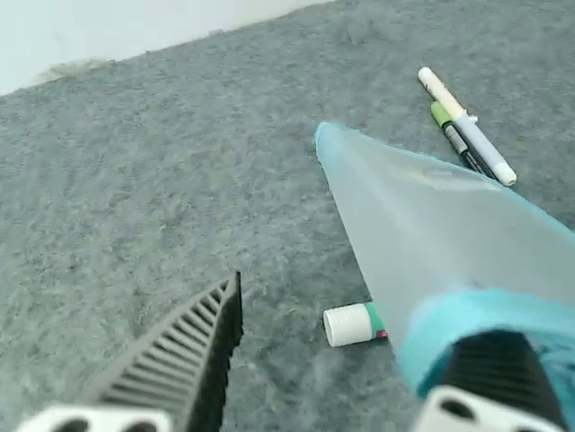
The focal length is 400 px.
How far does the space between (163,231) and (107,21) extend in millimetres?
209

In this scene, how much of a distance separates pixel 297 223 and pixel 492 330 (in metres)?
0.161

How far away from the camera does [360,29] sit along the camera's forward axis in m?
0.354

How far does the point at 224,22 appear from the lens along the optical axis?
37.4cm

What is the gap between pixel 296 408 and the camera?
0.192m

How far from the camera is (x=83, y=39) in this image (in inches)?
13.39

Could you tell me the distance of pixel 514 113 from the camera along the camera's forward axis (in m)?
0.286

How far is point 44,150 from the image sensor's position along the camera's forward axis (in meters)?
0.301

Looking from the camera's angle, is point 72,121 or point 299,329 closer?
point 299,329

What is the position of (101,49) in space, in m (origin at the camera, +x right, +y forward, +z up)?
(-0.159, 0.350, 0.145)

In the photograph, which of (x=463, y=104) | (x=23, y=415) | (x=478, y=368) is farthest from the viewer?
(x=463, y=104)

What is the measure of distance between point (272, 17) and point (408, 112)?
0.175 meters

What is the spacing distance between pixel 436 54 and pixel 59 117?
0.999 ft

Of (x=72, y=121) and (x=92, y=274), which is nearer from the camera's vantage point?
(x=92, y=274)

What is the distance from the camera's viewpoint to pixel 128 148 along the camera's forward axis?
29.6cm

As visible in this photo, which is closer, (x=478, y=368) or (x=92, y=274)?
(x=478, y=368)

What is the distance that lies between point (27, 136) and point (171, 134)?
11.3 cm

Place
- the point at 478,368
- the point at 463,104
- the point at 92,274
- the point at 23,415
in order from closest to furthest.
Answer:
the point at 478,368, the point at 23,415, the point at 92,274, the point at 463,104

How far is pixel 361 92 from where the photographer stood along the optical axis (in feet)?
1.017

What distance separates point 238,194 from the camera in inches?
10.39

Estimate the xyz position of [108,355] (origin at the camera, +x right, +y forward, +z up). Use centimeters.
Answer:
(-9.2, 21.2, -7.1)

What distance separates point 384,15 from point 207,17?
0.519 feet

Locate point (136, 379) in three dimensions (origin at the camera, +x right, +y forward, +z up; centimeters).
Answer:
(-3.1, 8.3, -3.3)
